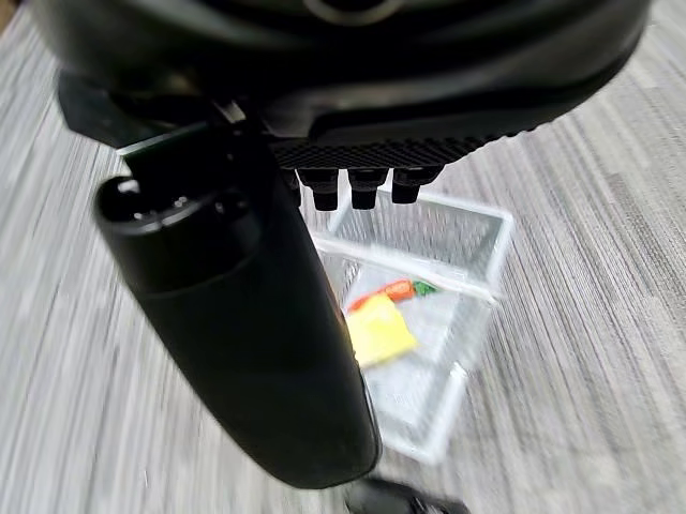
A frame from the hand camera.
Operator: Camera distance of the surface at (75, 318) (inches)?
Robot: It's roughly 31.9 in from the lens.
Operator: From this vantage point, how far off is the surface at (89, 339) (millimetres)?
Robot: It's roughly 774 mm from the lens.
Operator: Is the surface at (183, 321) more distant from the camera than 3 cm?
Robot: Yes.
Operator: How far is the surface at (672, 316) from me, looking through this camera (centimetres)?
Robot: Around 56.6 cm.
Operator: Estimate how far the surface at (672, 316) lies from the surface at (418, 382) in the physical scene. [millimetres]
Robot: Just about 465 mm.
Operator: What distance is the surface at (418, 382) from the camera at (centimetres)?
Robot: Depth: 58.6 cm.
